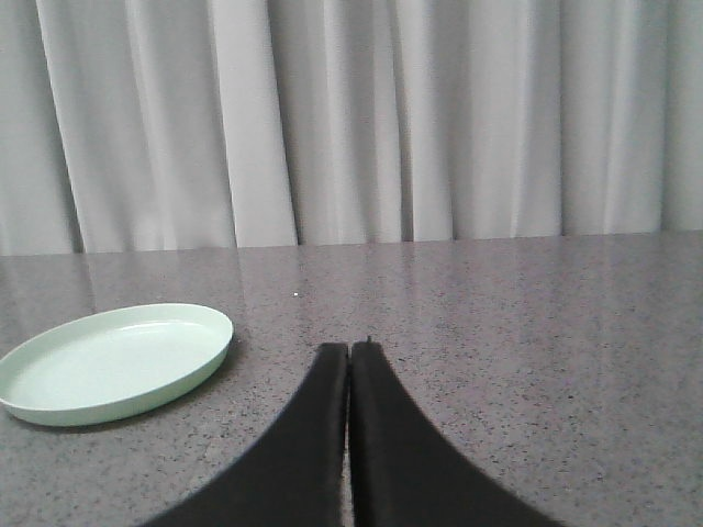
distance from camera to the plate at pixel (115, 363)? 18.0 inches
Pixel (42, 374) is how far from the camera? 17.2 inches
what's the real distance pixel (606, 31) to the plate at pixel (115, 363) 28.8 inches
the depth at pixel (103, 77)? 31.5 inches
